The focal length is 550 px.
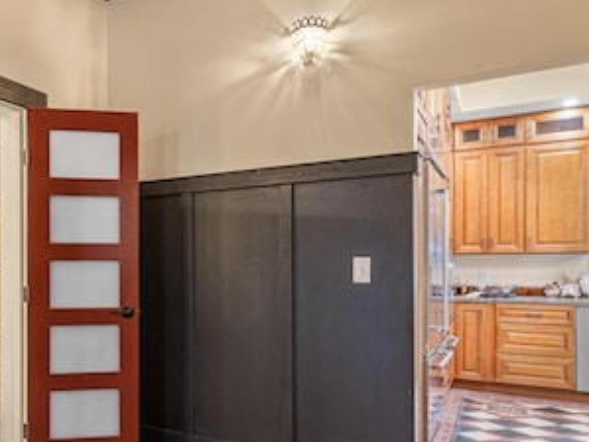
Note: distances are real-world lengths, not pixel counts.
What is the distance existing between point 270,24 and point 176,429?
2.57 meters

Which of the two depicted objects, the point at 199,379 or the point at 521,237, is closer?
the point at 199,379

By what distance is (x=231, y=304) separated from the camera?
11.0 ft

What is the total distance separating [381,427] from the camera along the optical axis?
2980mm

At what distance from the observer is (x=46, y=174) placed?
9.73 ft

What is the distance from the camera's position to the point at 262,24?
11.2 ft

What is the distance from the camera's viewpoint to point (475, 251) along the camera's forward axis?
677 cm

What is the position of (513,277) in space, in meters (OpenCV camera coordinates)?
(2.34, 0.66, 6.88)

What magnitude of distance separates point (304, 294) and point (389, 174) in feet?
2.59

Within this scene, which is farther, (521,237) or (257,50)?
(521,237)

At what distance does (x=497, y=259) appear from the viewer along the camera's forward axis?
694 cm

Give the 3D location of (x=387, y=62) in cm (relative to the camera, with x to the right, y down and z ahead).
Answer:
(44, -82, 314)

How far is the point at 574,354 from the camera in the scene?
5871 mm

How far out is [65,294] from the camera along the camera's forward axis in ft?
9.79

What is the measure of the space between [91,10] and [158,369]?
251 cm

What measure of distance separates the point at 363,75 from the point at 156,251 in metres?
1.63

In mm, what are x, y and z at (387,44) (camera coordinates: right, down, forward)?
(439, -916, 3154)

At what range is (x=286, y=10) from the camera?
11.0 ft

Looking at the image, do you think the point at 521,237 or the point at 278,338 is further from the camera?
the point at 521,237

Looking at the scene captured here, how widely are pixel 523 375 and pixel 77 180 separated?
192 inches

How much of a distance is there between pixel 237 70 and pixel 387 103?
0.94 metres
